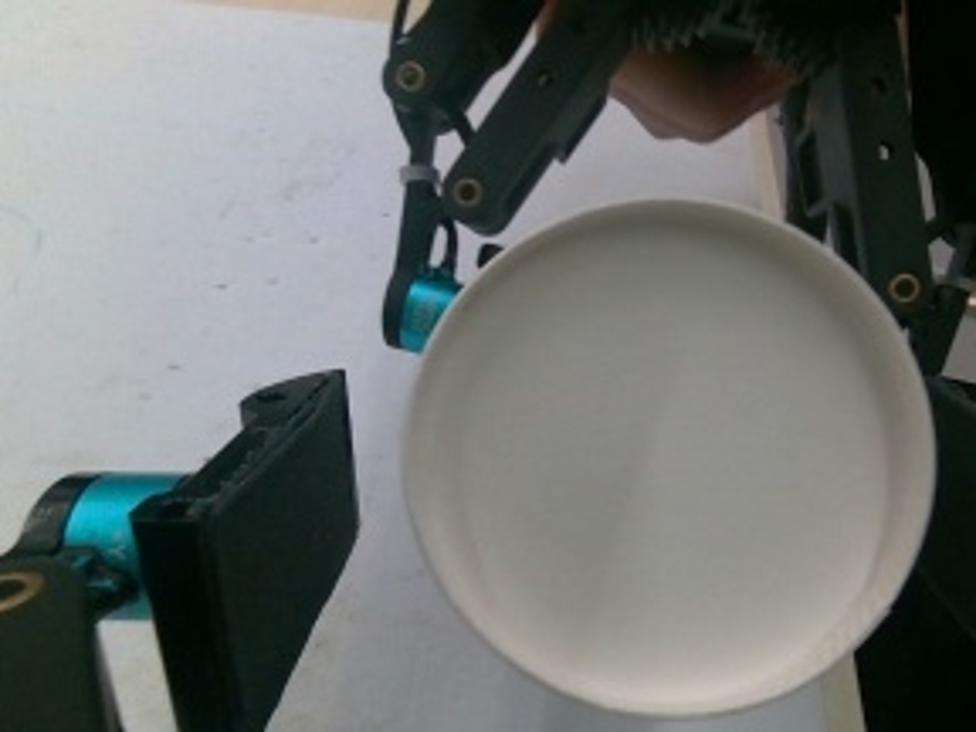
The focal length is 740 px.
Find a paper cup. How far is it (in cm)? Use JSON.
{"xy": [672, 435], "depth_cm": 8.4}
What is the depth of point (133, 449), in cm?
24.3
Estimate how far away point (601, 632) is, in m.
0.083
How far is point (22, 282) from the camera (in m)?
0.285
